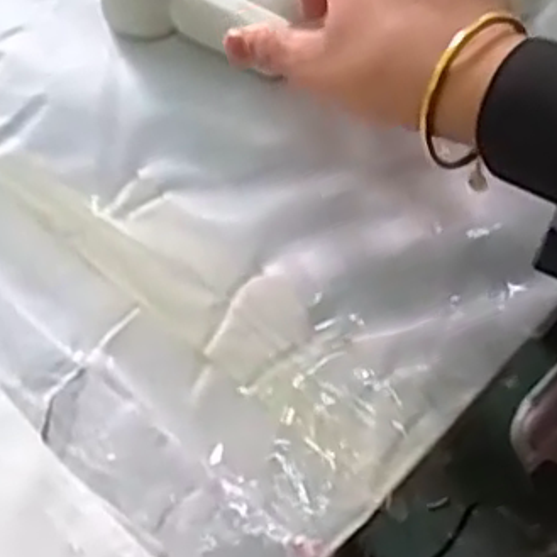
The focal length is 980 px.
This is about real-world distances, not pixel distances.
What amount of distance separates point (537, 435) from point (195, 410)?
0.78 m

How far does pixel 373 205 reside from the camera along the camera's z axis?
47.1cm

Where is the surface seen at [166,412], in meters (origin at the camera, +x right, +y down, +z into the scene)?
(-0.046, 0.056, 0.413)

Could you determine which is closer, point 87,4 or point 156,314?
point 156,314

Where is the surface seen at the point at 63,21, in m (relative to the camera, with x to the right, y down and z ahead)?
(-0.115, -0.138, 0.527)

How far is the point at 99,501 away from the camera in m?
0.39

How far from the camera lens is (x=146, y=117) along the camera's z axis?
1.619 ft

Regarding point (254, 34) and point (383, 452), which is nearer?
point (383, 452)

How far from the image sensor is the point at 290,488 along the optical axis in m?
0.40

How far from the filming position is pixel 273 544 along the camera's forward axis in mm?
384

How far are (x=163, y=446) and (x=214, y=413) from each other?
0.03m

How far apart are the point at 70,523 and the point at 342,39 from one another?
221 mm

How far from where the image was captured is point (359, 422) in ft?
1.36

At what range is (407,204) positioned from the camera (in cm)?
47.1

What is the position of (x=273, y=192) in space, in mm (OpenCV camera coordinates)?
(-2, -42, 475)

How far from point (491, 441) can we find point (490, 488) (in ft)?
0.18

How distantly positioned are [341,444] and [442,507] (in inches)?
30.31

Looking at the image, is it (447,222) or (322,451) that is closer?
(322,451)

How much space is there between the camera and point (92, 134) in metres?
0.49

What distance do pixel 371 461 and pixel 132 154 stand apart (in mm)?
190

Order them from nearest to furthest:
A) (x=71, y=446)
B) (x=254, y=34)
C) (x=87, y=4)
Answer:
(x=71, y=446)
(x=254, y=34)
(x=87, y=4)

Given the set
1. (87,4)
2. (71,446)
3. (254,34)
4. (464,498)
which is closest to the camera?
(71,446)

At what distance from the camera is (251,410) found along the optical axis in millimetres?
415
